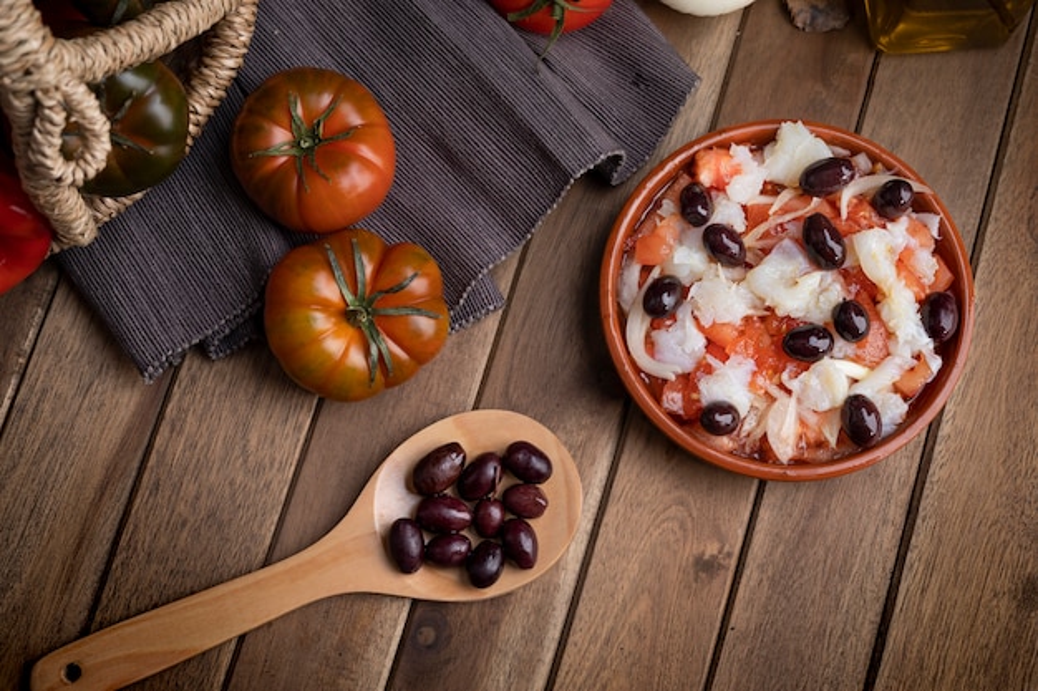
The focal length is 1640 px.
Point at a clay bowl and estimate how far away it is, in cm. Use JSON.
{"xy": [692, 431], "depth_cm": 72.7}
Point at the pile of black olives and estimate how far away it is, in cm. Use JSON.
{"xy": [473, 511], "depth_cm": 74.2}
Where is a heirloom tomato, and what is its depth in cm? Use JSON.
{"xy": [355, 314], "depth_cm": 69.7}
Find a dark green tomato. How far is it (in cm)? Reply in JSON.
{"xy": [138, 130], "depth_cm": 67.3}
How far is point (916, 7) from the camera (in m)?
0.76
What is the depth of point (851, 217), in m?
0.73
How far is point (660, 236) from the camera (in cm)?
73.6
